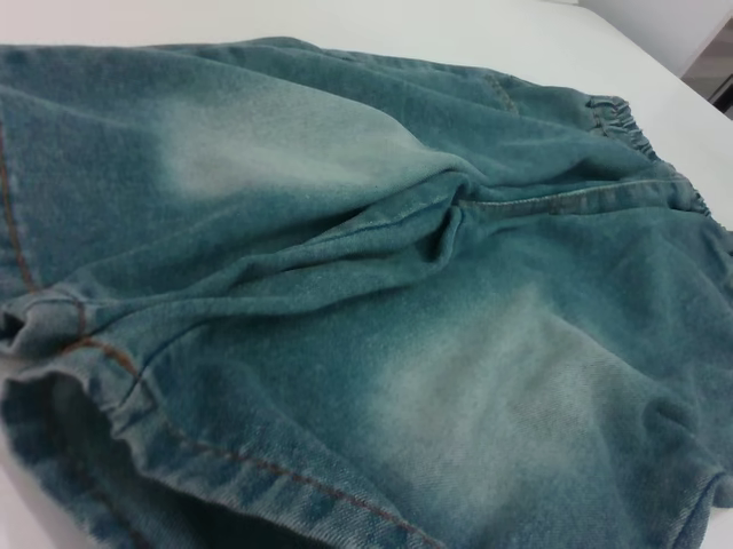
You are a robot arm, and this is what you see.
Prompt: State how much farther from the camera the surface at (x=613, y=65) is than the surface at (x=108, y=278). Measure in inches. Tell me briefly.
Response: About 19.7 in.

